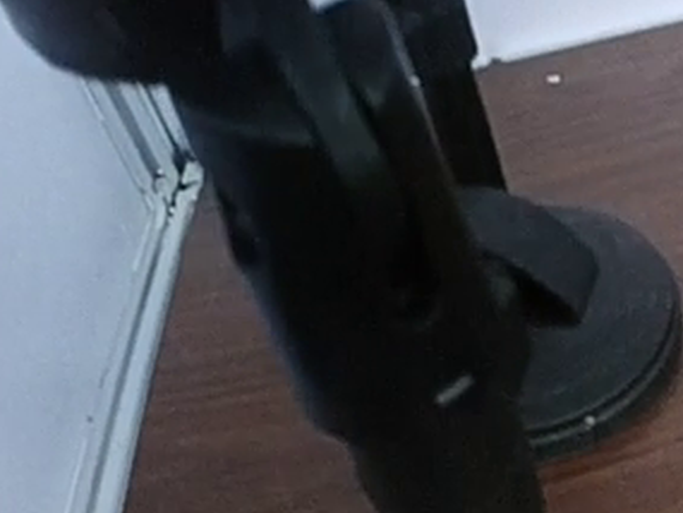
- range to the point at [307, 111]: 6.2 centimetres.
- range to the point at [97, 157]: 44.6 centimetres.
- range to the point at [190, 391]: 32.3 centimetres.
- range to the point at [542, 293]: 10.6 centimetres.
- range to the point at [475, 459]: 8.8 centimetres.
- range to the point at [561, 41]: 45.3 centimetres.
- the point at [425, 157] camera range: 6.7 centimetres.
